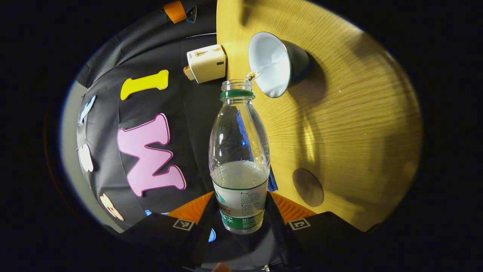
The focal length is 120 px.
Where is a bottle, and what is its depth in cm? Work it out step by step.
Position in the image: (239, 161)
Opposite edges: (209, 156), (269, 156)
Size in the image = 269 − 209 = 60 px
Actual size ≈ 5.1 cm
Distance from the camera = focal length × actual size / size in the image = 120 × 5.1 / 60 = 10.2 cm
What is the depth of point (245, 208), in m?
0.10
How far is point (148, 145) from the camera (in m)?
0.40
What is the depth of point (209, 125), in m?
0.51
